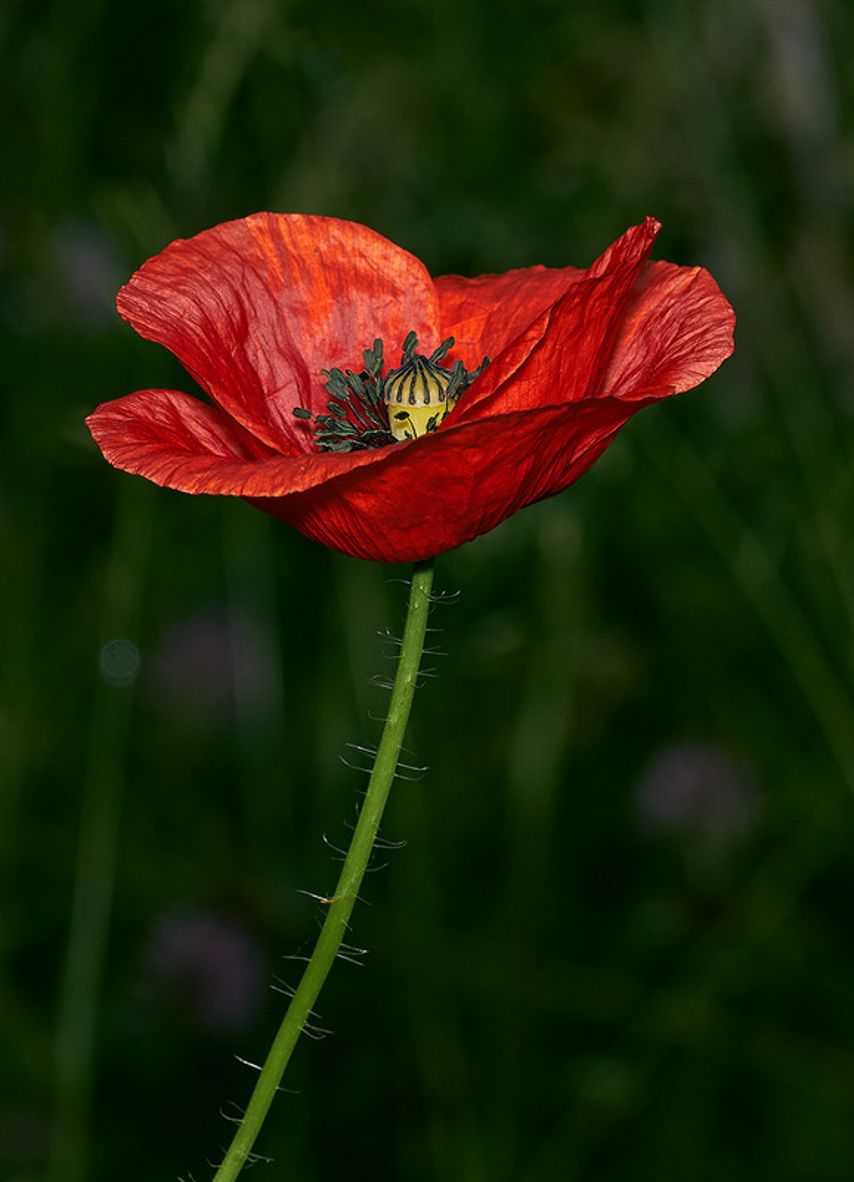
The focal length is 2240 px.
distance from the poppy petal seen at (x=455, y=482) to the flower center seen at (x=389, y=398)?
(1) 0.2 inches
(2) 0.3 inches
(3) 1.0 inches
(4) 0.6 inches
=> 3
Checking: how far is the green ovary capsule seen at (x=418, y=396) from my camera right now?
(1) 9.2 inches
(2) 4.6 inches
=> 1
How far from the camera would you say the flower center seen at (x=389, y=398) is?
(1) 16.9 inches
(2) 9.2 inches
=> 2
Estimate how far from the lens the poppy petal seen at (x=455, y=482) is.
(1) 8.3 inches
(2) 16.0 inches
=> 1
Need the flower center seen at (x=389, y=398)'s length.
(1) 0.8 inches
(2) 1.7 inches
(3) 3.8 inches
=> 1
